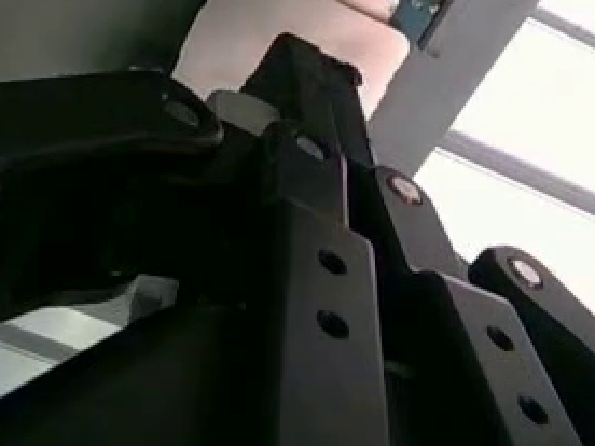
The z-distance from the camera to point (46, 22) is 0.186 m.
The z-distance from the camera to point (333, 363) is 0.079 m.
The z-distance from the camera to point (570, 57) is 0.201 m.
